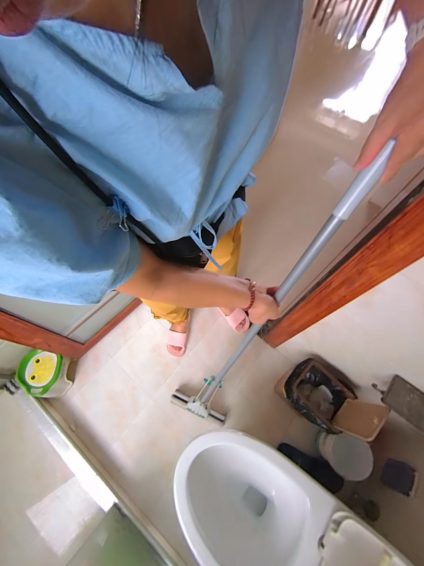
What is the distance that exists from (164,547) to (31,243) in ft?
4.153

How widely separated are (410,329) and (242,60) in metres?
0.641

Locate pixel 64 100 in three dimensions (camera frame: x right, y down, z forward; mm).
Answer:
(-88, -109, 138)

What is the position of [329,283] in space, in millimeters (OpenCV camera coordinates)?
(318, 1, 620)

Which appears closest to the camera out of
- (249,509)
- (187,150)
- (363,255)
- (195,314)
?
(187,150)

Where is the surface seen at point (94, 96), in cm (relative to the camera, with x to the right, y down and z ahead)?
(-6.9, -11.0, 13.5)

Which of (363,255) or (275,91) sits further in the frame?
(363,255)

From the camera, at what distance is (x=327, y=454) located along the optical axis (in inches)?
37.26

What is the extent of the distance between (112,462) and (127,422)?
15.2cm

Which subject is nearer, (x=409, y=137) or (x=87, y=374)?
(x=409, y=137)

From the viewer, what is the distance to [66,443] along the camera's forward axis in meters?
0.985

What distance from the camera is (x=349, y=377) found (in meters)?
0.901

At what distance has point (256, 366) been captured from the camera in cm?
122.9

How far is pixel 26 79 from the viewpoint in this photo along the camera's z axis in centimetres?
12.9

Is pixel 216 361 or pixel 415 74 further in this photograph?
pixel 216 361

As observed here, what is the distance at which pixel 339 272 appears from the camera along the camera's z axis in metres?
0.573

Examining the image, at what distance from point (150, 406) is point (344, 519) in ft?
2.702

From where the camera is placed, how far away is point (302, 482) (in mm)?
712

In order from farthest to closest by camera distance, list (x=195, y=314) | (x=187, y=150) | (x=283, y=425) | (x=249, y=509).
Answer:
(x=195, y=314) > (x=283, y=425) > (x=249, y=509) > (x=187, y=150)

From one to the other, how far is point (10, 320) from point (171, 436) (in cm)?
80.1

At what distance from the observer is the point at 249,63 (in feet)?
0.633

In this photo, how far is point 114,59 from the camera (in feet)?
0.424

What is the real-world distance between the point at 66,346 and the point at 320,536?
43.91 inches
